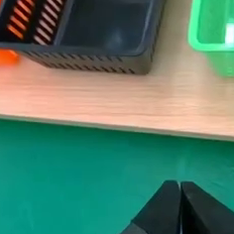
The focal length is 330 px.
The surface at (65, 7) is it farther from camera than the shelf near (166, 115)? yes
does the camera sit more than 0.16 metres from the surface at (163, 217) no
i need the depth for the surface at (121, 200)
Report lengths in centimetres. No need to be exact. 26 centimetres
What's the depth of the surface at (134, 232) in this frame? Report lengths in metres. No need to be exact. 0.07 metres
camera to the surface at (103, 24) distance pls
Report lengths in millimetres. 268 millimetres
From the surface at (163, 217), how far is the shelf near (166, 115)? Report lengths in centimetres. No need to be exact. 15 centimetres
